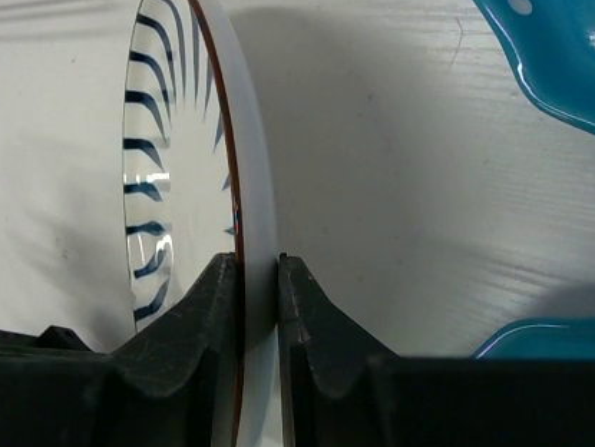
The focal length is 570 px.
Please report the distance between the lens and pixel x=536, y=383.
Its depth is about 3.4 centimetres.
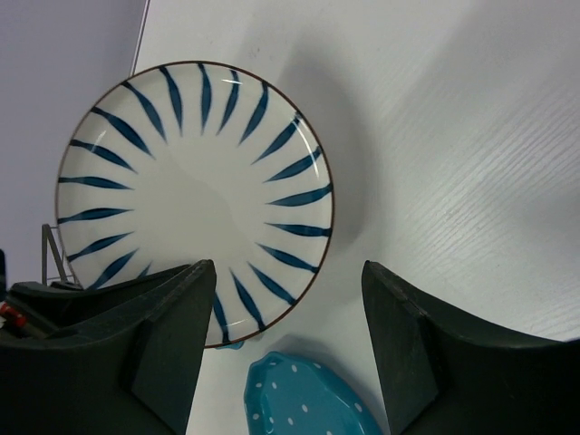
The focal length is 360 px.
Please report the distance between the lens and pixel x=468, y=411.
Its depth is about 6.2 centimetres.
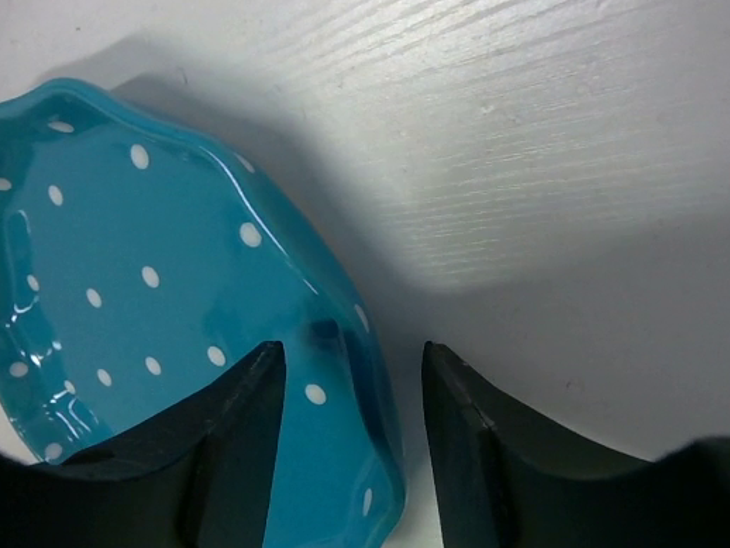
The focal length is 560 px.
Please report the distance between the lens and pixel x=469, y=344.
Its depth is about 14.2 centimetres.
